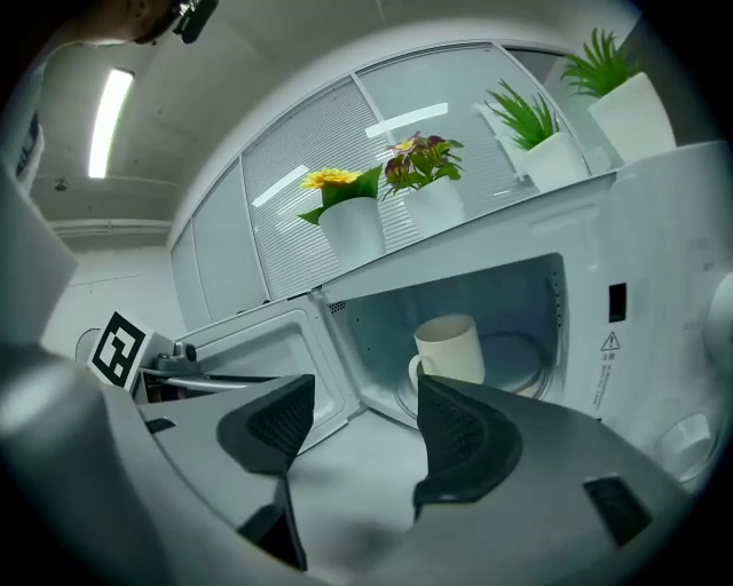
Q: Is the spot at <299, 158> in excess of 150 cm from the lens? Answer yes or no.
A: no
Q: I'd like the distance from the camera to the spot at <289, 259>. Roughly is fine.
A: 105 cm
Q: How far away does the spot at <397, 166> sit from the point where this was shot? Roughly is fine.
A: 19 cm
Q: How far is it from the spot at <513, 204> over to the spot at <459, 303>? Roughly is fine.
A: 33 cm
Q: what is distance between the spot at <245, 211> and the spot at <397, 166>
Roughly is fine.
A: 142 cm
Q: What depth does the camera see the spot at <513, 204> at? Roughly is fine.
A: 7 cm
Q: Please tell me the depth of the spot at <459, 303> as seen from the camera. Roughly is fine.
A: 37 cm
